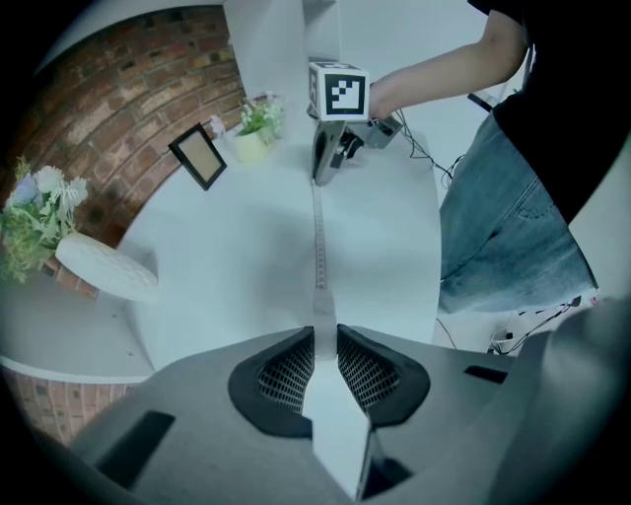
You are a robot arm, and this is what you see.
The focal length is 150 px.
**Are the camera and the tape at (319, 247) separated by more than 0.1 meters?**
yep

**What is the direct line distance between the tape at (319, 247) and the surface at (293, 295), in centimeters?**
about 8 centimeters

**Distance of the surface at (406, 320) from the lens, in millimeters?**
about 166 millimeters

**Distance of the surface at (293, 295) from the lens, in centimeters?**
about 19 centimeters

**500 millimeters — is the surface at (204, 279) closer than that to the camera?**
yep

